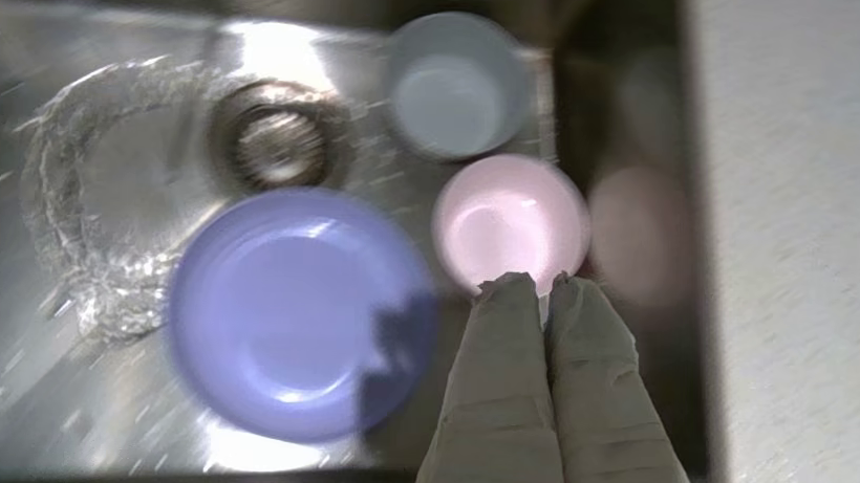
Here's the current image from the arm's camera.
To fill a windowsill from end to end, which would you need a greater number of, the lilac plate at 300,302 or the drain at 277,127? Format: JSON
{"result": "the drain"}
Should the robot plan a narrower path for the lilac plate at 300,302 than for the drain at 277,127? Format: JSON
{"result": "no"}
Which way, right or left, should you tell someone standing in front of the camera and facing it to turn so the drain at 277,127 is straight ahead? Format: JSON
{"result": "right"}
